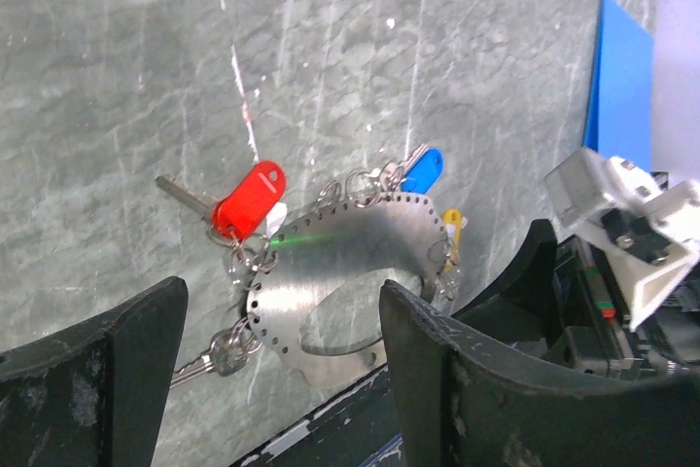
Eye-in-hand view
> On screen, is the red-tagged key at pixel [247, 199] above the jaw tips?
yes
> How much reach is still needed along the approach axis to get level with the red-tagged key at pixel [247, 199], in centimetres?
6.8 centimetres
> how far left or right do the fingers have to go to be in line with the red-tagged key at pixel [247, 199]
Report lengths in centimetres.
left: 2.0 centimetres
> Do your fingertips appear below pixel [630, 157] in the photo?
yes
